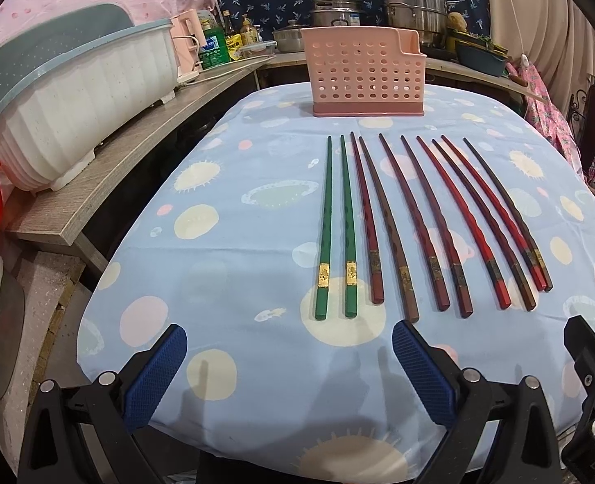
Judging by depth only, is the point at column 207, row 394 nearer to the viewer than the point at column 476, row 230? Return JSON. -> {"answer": true}
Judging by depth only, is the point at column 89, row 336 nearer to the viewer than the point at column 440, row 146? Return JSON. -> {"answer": true}
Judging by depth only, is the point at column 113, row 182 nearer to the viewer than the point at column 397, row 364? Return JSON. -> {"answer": false}
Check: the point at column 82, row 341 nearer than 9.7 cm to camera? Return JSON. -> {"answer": false}
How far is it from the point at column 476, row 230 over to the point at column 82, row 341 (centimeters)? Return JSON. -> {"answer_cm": 35.8}
